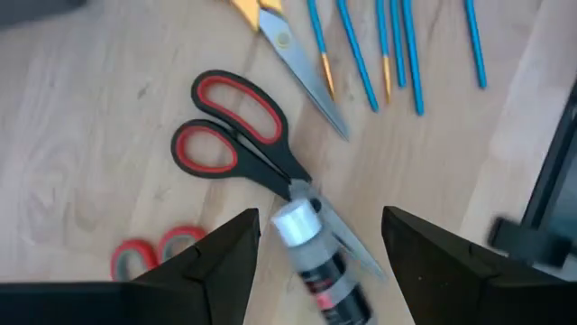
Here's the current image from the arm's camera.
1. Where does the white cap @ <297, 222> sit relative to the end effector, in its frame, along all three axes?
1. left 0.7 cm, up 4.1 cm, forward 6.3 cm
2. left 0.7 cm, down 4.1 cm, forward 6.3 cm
2
